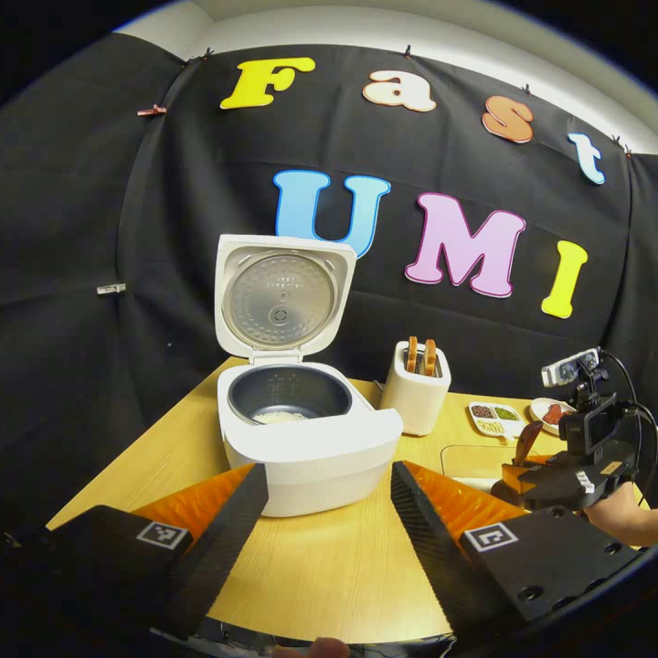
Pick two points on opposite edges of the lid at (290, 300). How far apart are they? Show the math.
Physical span ≈ 22.8 cm
Edges: (215, 296), (344, 304)
Apparent span = √((344 - 215)² + (304 - 296)²) = 129 px
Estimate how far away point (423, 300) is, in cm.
81.0
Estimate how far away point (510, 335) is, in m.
0.812
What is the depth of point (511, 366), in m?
0.844
